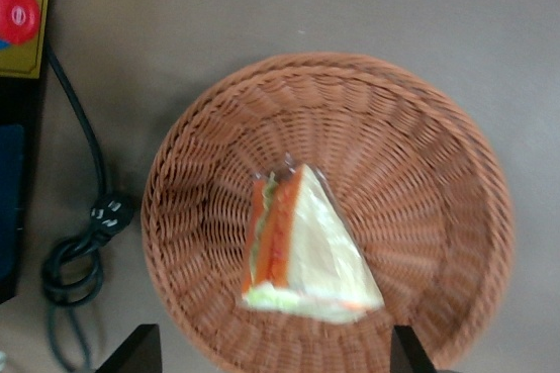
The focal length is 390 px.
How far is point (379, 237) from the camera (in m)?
0.344
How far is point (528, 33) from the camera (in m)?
0.304
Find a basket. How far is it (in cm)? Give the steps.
Pixel: (416, 160)
Edge pixels: (167, 307), (489, 146)
Apparent span = √((489 - 167)² + (307 - 146)²) = 360 px
Real span ≈ 29.1 cm
Distance = focal length · real span / apparent span = 390 · 29.1 / 360 = 31.5 cm
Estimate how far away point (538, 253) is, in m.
0.343
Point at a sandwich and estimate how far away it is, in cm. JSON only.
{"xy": [305, 251], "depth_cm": 26.1}
